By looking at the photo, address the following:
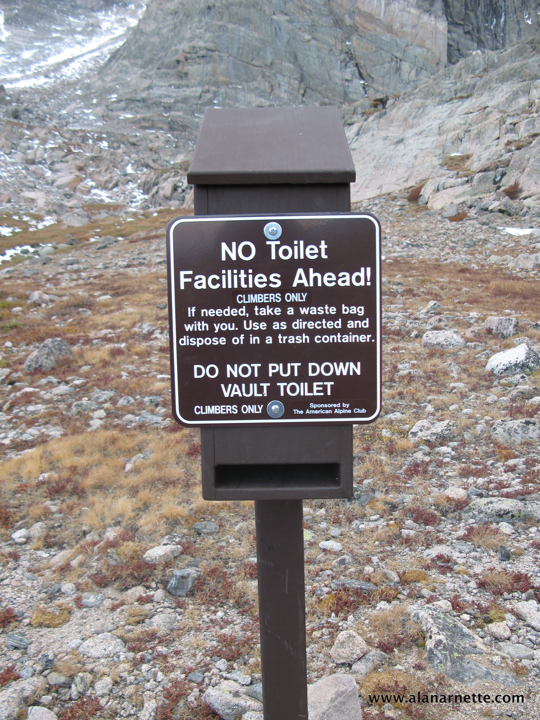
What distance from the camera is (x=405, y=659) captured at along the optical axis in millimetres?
3227

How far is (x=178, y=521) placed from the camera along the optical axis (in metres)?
4.95

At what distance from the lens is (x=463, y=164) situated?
34.1 meters

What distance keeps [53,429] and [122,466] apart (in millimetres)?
1964

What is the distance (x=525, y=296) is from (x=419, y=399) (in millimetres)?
7937

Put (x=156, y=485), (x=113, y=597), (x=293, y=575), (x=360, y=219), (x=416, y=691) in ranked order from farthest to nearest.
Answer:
1. (x=156, y=485)
2. (x=113, y=597)
3. (x=416, y=691)
4. (x=293, y=575)
5. (x=360, y=219)

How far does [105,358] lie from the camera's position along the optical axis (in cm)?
1030

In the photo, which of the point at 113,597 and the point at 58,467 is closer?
the point at 113,597

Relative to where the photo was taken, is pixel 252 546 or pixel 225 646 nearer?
pixel 225 646

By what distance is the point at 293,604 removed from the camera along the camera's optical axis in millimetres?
2135

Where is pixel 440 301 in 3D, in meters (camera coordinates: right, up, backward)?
(4.70, 1.62, -13.21)

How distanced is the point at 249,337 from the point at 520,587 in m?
3.28

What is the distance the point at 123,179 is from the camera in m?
66.0

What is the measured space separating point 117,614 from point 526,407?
5727 millimetres

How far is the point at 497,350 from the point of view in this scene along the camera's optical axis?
9.03 metres

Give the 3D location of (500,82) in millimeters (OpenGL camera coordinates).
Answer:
(19368, 23323, -40344)

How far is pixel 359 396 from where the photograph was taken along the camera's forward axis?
1.84 m

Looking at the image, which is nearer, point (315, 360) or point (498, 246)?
point (315, 360)

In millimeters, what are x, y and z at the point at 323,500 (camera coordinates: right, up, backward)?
(589, -1552, -5305)

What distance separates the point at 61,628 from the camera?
369cm

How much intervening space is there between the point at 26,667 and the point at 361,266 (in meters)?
3.52

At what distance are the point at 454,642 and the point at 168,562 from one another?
2.41 m

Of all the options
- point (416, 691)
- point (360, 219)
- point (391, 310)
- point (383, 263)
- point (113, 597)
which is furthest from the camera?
point (383, 263)
